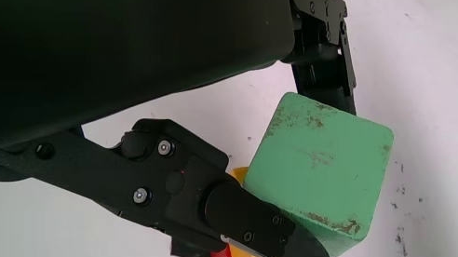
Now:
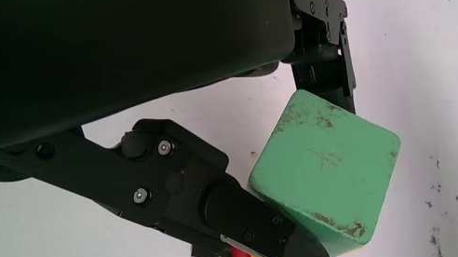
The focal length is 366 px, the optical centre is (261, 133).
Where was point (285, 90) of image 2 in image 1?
[262, 96]
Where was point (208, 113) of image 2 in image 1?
[189, 118]
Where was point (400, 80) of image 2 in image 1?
[368, 91]
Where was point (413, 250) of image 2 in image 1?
[381, 247]
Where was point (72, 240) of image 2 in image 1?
[53, 241]
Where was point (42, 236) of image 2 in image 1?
[22, 237]
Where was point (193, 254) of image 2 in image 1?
[173, 253]
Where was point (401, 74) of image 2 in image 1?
[369, 85]
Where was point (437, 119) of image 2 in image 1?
[402, 127]
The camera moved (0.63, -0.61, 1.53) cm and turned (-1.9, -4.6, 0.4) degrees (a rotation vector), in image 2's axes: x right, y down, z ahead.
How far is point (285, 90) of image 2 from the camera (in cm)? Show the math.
Same point in image 1: (262, 96)
Lens distortion: small
With the camera's turn undone = (262, 96) rotated by (1.9, 4.6, -0.4) degrees = (291, 83)
Parallax in y = 83 - 90 = -7 px, too small to triangulate
Depth by eye ~ 30.5 cm
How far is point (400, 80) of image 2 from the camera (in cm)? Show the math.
Same point in image 1: (368, 91)
Lens distortion: small
With the camera's turn undone = (368, 91) rotated by (1.9, 4.6, -0.4) degrees = (401, 76)
Parallax in y = 76 - 80 = -4 px, too small to triangulate
Depth by eye ~ 32.8 cm
